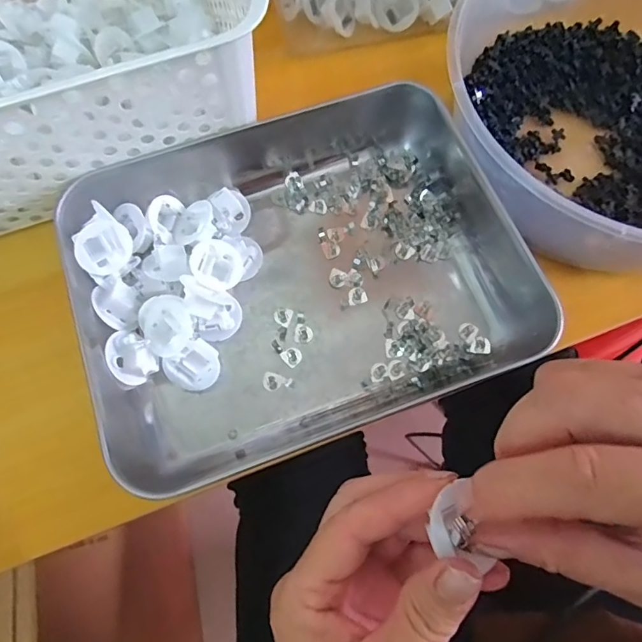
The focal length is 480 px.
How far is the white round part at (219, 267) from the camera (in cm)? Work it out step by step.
Endpoints: (189, 264), (243, 264)
Actual size ~ 3.4 cm
Size in pixels = 243 - 189 = 54 px
Distance from the camera = focal length * actual size / size in pixels = 480 * 3.4 / 54 = 30.2 cm
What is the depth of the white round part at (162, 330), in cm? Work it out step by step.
Endpoints: (164, 294), (164, 358)
Actual size ~ 3.7 cm
Size in pixels = 358 - 294 = 64 px
Distance from the camera = focal length * actual size / size in pixels = 480 * 3.7 / 64 = 27.8 cm
